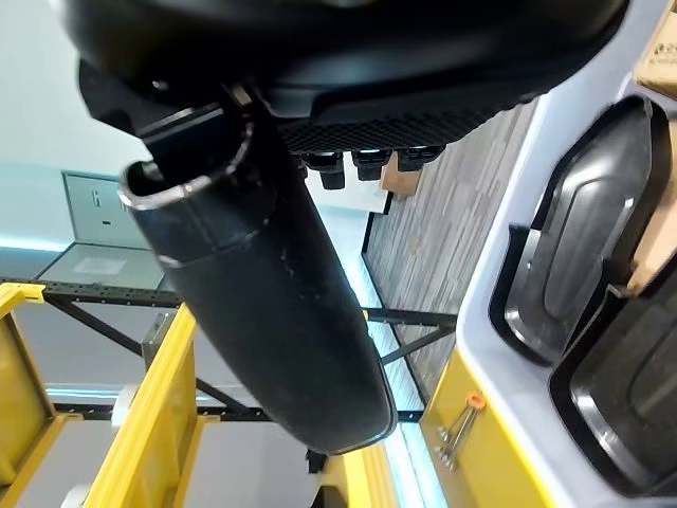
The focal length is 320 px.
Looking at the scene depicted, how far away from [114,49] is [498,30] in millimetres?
52

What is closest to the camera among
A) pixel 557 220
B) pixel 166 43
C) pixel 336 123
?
pixel 166 43

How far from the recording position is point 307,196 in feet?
0.221

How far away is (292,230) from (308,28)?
0.032 m

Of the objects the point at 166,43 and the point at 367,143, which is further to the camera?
the point at 367,143

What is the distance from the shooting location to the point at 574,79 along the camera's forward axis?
370 millimetres

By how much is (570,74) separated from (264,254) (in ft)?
0.196

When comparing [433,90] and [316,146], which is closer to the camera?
[433,90]

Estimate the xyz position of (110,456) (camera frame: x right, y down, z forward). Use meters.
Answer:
(-0.341, 0.291, 0.480)

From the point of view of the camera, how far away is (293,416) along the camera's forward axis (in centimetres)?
8.1

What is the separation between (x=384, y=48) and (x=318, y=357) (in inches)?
2.36

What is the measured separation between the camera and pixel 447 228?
1417mm

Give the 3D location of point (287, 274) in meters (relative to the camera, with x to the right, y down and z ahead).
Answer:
(-0.010, 0.002, 0.063)

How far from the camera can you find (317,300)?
68mm

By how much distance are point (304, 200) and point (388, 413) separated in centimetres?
6.5

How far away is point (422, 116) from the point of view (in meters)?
0.063

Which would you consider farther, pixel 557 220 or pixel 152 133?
pixel 557 220

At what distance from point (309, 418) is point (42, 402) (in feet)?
4.096

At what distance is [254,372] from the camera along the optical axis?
7.4 centimetres

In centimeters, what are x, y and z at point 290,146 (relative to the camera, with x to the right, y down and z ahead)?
(-1.1, -2.8, 7.6)

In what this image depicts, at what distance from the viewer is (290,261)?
0.206ft

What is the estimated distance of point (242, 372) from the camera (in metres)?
0.074

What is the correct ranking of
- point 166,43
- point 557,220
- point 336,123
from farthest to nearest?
point 557,220, point 336,123, point 166,43
